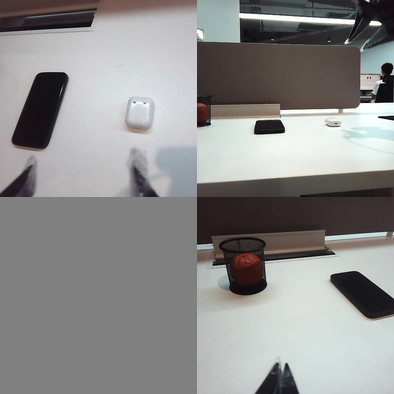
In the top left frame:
<question>With respect to the gripper, is the wireless headphone case at (139, 113) located on the left or on the right? Tell me briefly.</question>
<answer>I'm going with right.</answer>
<question>140 millimeters forward along the gripper axis — would that still leave it short of the wireless headphone case at (139, 113)?</question>
<answer>yes</answer>
<question>If the gripper were to line up with the phone at (41, 109), would it shift left or right? Tell me briefly.</question>
<answer>Left, judging by the image.</answer>
<question>How far must the end effector move forward until its tips are level with the phone at (41, 109)? Tell me briefly.</question>
<answer>About 257 millimeters along the axis.</answer>
